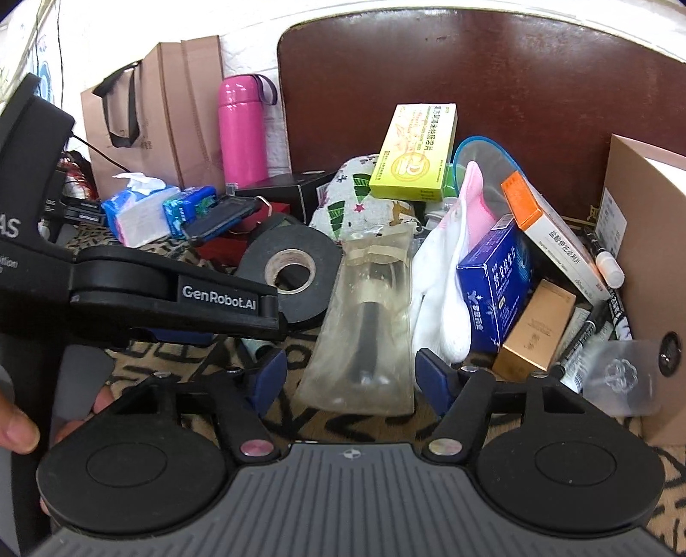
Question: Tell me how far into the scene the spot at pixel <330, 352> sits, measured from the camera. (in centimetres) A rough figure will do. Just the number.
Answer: 17

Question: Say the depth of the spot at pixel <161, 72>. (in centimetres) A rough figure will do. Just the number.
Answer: 30

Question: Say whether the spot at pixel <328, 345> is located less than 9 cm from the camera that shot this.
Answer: No.

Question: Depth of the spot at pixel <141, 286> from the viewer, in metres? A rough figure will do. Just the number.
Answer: 0.09

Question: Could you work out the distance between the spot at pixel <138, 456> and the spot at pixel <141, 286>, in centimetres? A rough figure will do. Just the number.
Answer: 6

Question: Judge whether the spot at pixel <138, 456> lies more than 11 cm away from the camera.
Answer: No.

